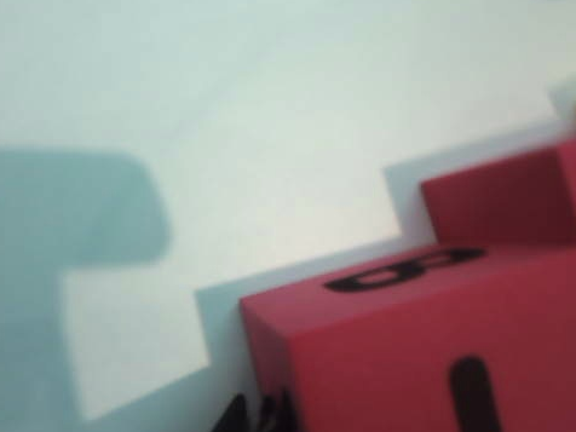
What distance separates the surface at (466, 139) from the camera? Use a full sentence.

In camera coordinates, the surface at (466, 139) has a depth of 138 mm.

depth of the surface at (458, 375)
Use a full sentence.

The estimated depth of the surface at (458, 375) from the camera is 79 mm.

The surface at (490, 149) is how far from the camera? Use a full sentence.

The camera is separated from the surface at (490, 149) by 139 mm.

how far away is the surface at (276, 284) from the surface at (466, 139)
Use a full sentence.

The distance from the surface at (466, 139) to the surface at (276, 284) is 61 mm.

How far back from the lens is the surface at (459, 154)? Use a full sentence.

Along the camera's viewing axis, the surface at (459, 154) is 138 mm out.

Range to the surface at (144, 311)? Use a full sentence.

From the lens, the surface at (144, 311) is about 123 mm away.

